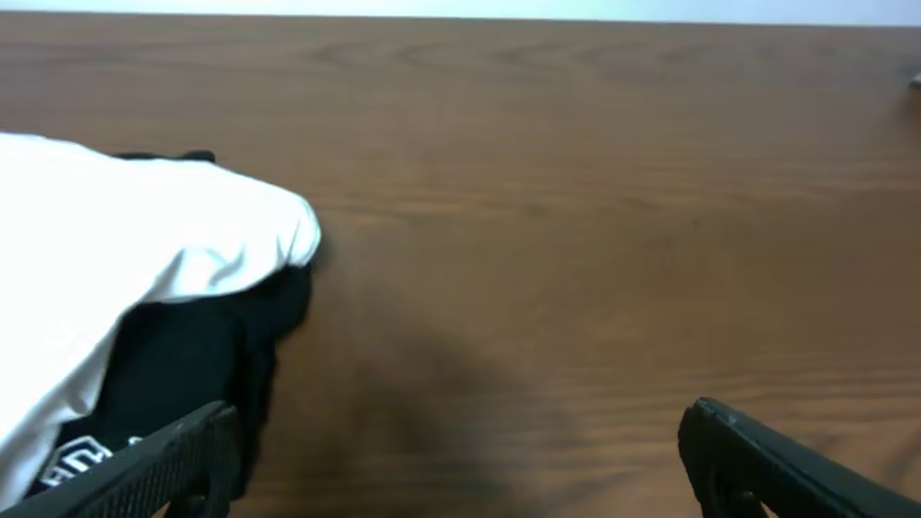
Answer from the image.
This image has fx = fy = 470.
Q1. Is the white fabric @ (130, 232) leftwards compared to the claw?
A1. Yes.

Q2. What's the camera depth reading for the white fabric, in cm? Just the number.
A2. 19.3

